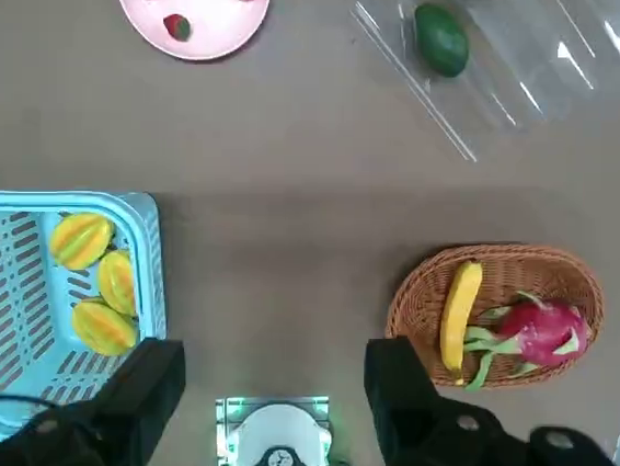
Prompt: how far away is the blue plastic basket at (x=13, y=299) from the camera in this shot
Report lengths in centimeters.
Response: About 56.5 cm

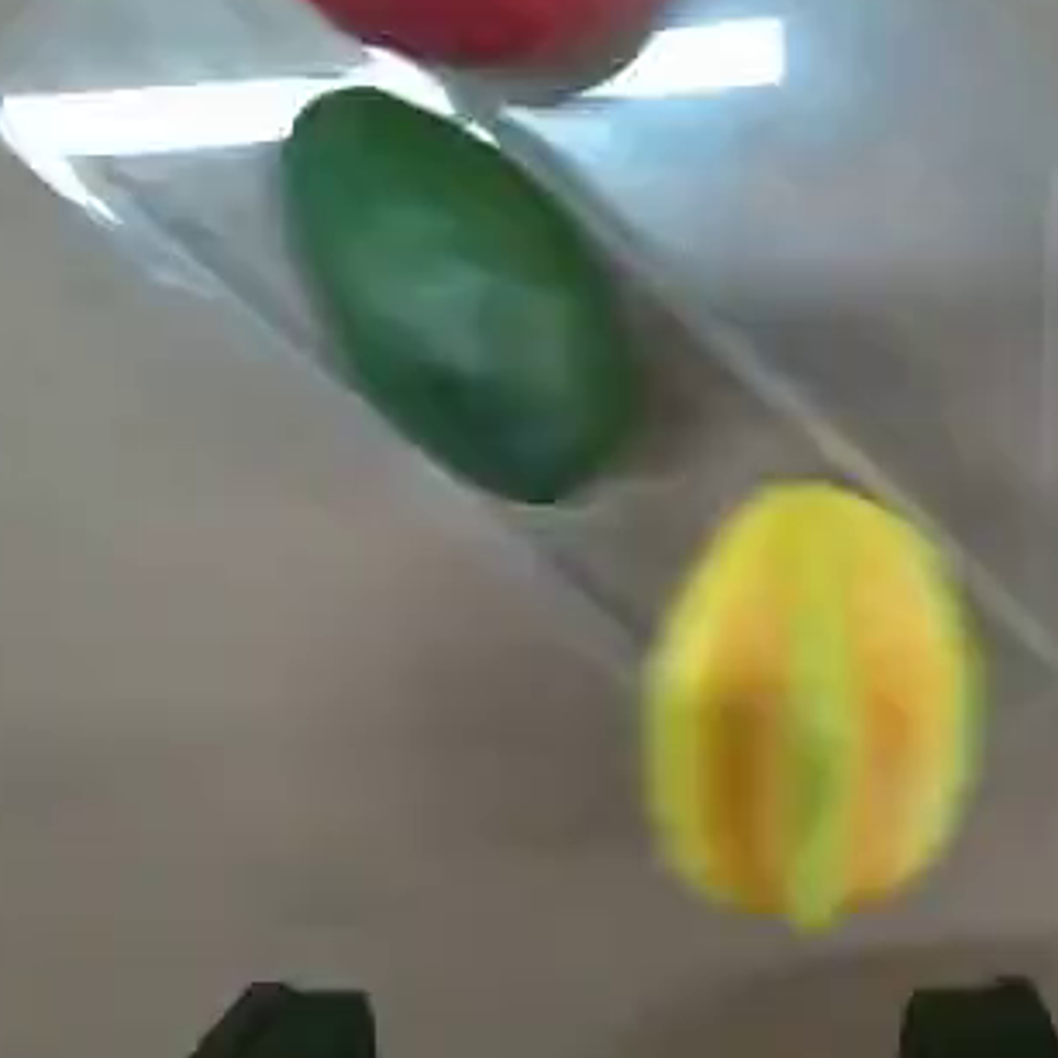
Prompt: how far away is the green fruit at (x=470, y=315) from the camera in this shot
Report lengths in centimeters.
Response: About 26.1 cm

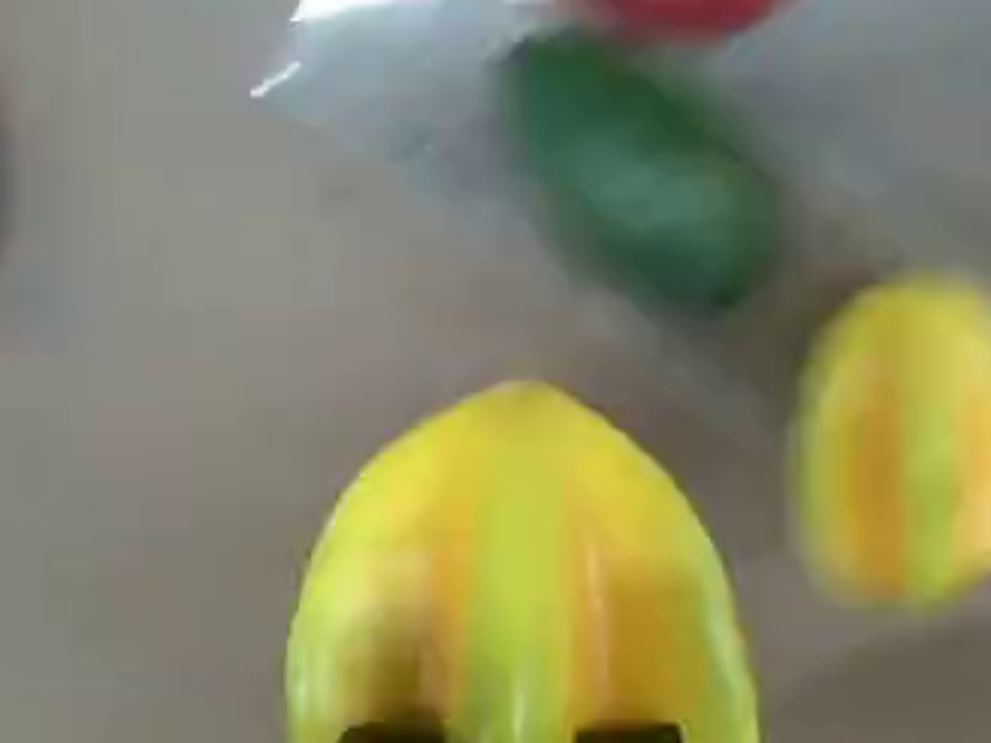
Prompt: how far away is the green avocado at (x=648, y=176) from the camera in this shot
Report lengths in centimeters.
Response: About 31.7 cm

